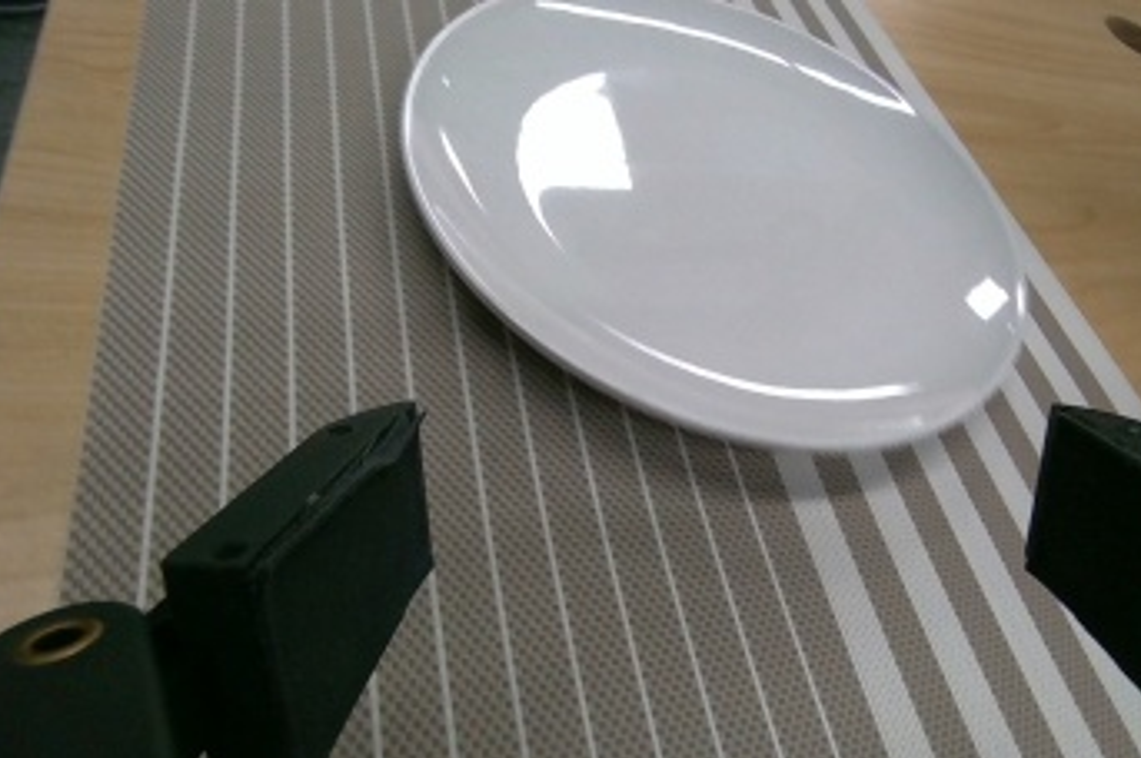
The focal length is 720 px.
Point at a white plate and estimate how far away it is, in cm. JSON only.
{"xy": [720, 224], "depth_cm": 23.7}
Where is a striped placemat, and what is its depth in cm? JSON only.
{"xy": [716, 620], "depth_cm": 16.2}
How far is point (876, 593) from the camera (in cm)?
17.7
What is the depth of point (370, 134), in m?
0.213
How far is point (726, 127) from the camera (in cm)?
26.9
